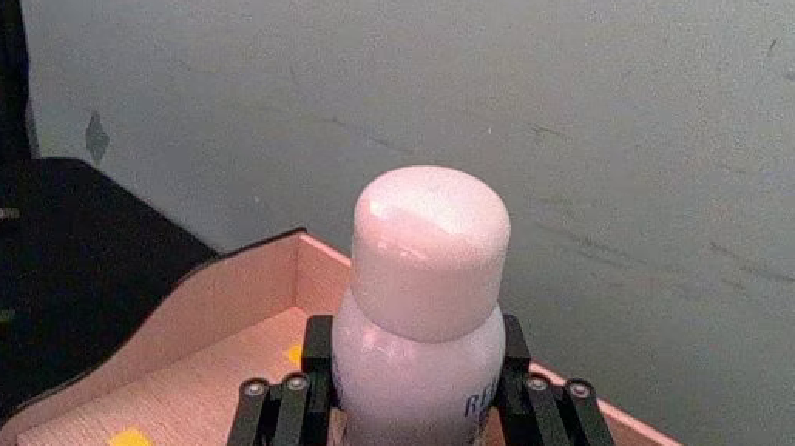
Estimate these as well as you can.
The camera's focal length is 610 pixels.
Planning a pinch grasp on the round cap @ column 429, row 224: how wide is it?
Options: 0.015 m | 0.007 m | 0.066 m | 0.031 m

0.031 m

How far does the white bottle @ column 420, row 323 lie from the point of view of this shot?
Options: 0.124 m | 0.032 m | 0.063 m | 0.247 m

0.124 m

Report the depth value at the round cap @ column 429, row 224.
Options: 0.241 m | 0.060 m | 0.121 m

0.121 m

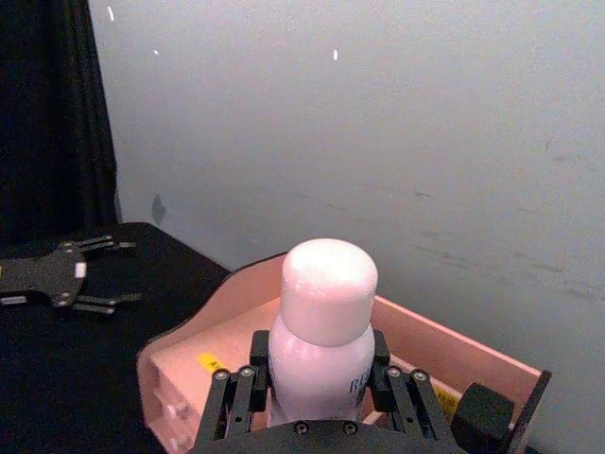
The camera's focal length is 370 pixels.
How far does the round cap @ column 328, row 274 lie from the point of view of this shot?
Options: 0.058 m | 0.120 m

0.120 m

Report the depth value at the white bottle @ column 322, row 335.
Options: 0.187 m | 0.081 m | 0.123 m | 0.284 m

0.123 m

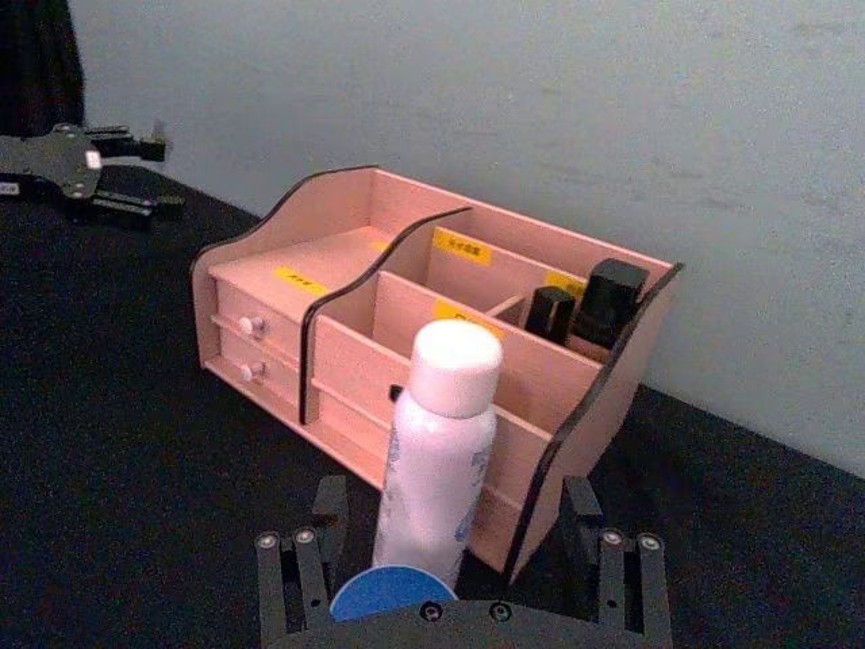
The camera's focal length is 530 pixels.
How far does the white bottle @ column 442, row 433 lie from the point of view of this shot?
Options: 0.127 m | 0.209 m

0.209 m

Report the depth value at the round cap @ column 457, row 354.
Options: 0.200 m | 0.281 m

0.200 m

